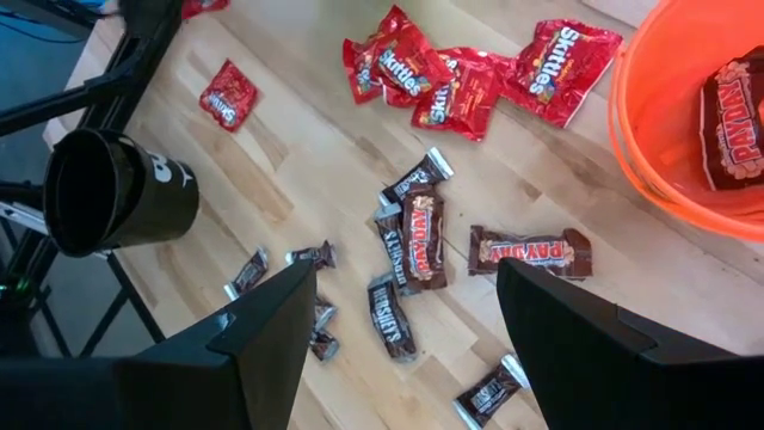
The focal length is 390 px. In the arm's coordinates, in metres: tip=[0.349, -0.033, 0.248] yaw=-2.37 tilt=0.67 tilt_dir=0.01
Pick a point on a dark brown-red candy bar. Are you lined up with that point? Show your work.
Dark brown-red candy bar: pixel (555, 252)
Going straight down, the gripper lands at: (539, 256)
Gap right in the picture ≈ 0.015 m
Gap up in the picture ≈ 0.004 m
Picture right, in the arm's axes = (cos(yaw), sin(yaw)) = (cos(-2.37), sin(-2.37)) = (-0.717, -0.697)
Picture up, in the arm's axes = (-sin(yaw), cos(yaw)) = (0.697, -0.717)
Move = gap right * picture right + gap up * picture up = 0.015 * (-0.717, -0.697) + 0.004 * (0.697, -0.717) = (-0.008, -0.013) m
New position = tip + move = (0.349, -0.033) + (-0.008, -0.013) = (0.341, -0.046) m
Distance to move = sqrt((-0.008)^2 + (-0.013)^2) = 0.015 m
Lined up (within 0.02 m)? 0.015 < 0.02, so yes
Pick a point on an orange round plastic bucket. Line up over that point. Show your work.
Orange round plastic bucket: pixel (696, 34)
Going straight down, the gripper lands at: (539, 256)
Gap right in the picture ≈ 0.102 m
Gap up in the picture ≈ 0.138 m
Picture right, in the arm's axes = (cos(yaw), sin(yaw)) = (cos(-2.37), sin(-2.37)) = (-0.717, -0.697)
Picture up, in the arm's axes = (-sin(yaw), cos(yaw)) = (0.697, -0.717)
Move = gap right * picture right + gap up * picture up = 0.102 * (-0.717, -0.697) + 0.138 * (0.697, -0.717) = (0.023, -0.170) m
New position = tip + move = (0.349, -0.033) + (0.023, -0.170) = (0.372, -0.203) m
Distance to move = sqrt(0.023^2 + (-0.170)^2) = 0.172 m
Already lined up (within 0.02 m)? 0.172 >= 0.02, so no
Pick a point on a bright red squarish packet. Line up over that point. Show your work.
Bright red squarish packet: pixel (555, 72)
Going straight down, the gripper lands at: (539, 256)
Gap right in the picture ≈ 0.019 m
Gap up in the picture ≈ 0.150 m
Picture right, in the arm's axes = (cos(yaw), sin(yaw)) = (cos(-2.37), sin(-2.37)) = (-0.717, -0.697)
Picture up, in the arm's axes = (-sin(yaw), cos(yaw)) = (0.697, -0.717)
Move = gap right * picture right + gap up * picture up = 0.019 * (-0.717, -0.697) + 0.150 * (0.697, -0.717) = (0.091, -0.121) m
New position = tip + move = (0.349, -0.033) + (0.091, -0.121) = (0.440, -0.154) m
Distance to move = sqrt(0.091^2 + (-0.121)^2) = 0.151 m
Already lined up (within 0.02 m)? 0.151 >= 0.02, so no
